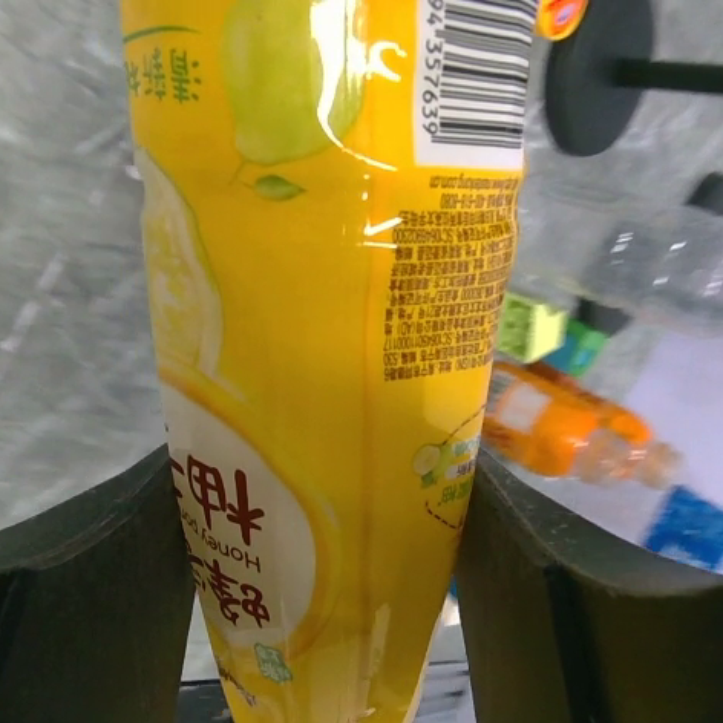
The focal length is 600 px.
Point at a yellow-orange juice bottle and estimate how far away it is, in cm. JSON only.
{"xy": [330, 157], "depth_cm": 7.2}
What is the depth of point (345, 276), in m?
0.078
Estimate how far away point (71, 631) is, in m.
0.071
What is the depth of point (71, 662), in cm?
7.1
